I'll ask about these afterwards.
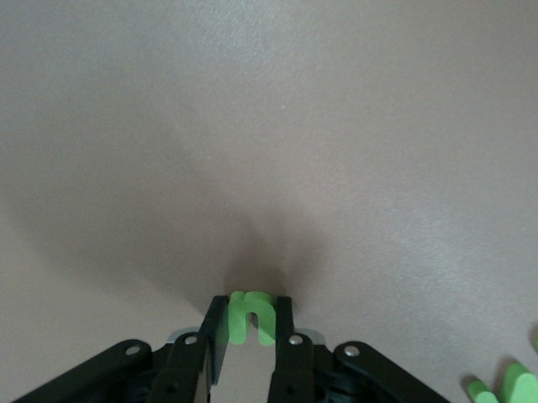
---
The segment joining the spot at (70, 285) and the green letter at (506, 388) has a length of 22 centimeters.
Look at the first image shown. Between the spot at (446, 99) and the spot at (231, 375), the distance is 17 centimeters.
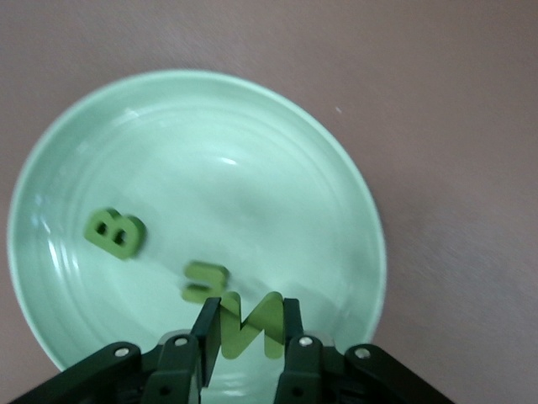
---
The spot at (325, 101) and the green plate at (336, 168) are 4 centimeters apart.
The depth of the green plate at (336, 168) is 16 centimeters.
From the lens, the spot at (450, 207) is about 18 centimeters away.
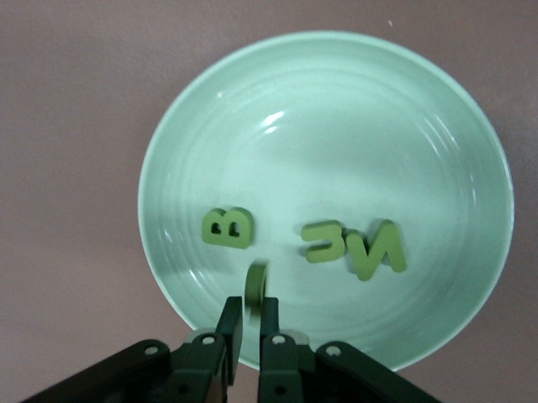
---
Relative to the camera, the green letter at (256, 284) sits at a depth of 15 centimeters.
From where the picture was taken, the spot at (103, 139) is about 21 centimeters away.
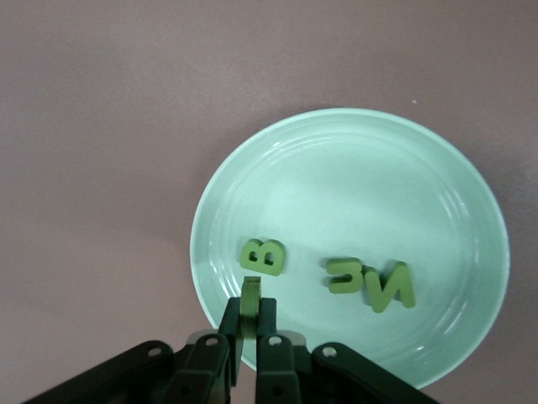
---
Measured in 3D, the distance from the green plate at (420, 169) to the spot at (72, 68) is 26 centimeters.
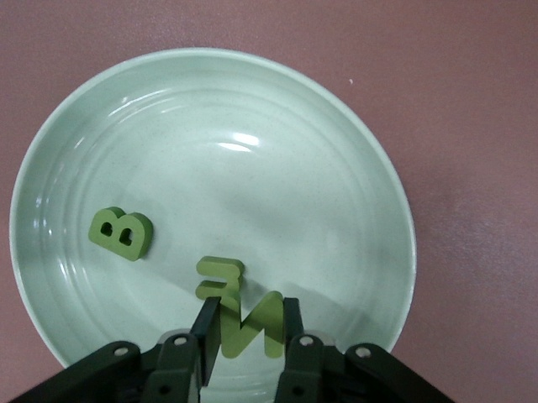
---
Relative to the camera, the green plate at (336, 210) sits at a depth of 17 centimeters.
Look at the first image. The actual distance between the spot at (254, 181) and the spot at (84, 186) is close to 8 centimeters.
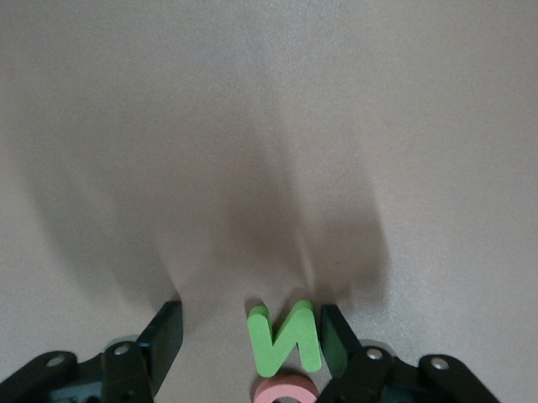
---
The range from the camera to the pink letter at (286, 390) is 15 centimeters.
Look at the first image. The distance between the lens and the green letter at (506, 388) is 16 centimeters.
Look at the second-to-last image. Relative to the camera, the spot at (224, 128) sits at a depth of 17 centimeters.
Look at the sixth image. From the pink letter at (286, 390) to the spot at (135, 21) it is 17 centimeters.
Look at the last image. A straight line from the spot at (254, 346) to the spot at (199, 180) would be 8 centimeters long.
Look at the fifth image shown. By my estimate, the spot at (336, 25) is 15 centimeters from the camera.
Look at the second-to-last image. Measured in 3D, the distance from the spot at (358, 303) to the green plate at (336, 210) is 5 centimeters.
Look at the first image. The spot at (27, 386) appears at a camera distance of 18 centimeters.
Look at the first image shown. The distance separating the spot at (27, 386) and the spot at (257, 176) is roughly 17 centimeters.
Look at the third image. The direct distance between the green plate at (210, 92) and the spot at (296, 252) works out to 11 centimeters.
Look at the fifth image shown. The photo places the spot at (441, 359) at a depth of 19 centimeters.
